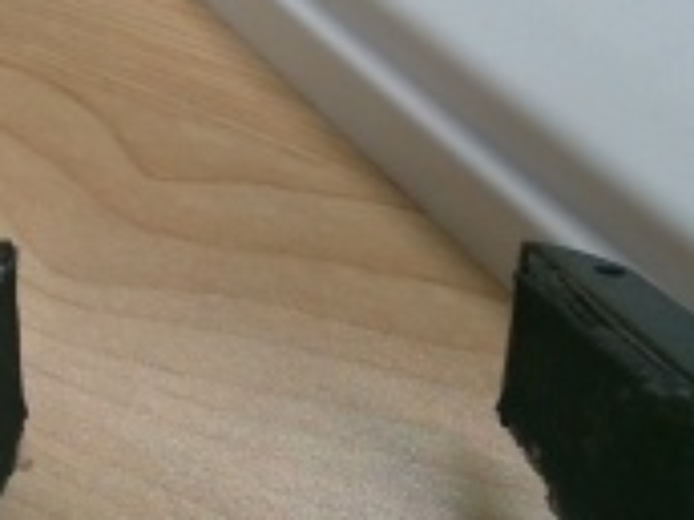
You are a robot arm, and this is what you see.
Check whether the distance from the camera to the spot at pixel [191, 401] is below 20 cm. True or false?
true
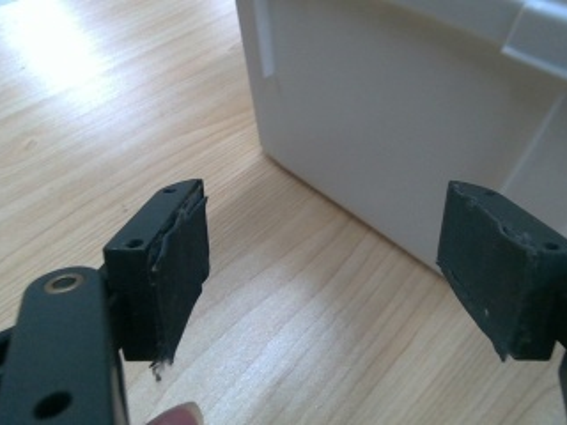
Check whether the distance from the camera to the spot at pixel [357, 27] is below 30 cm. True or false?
true
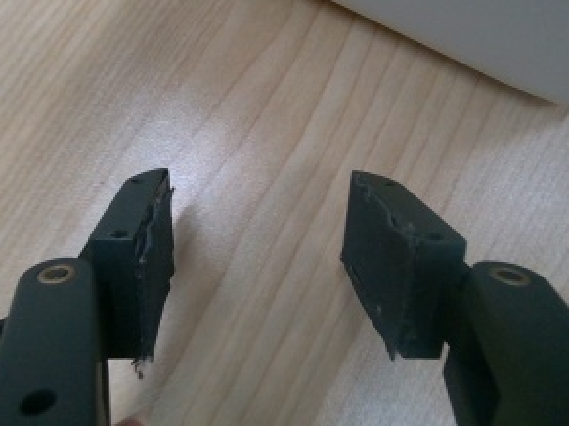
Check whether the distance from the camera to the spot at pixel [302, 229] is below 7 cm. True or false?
false
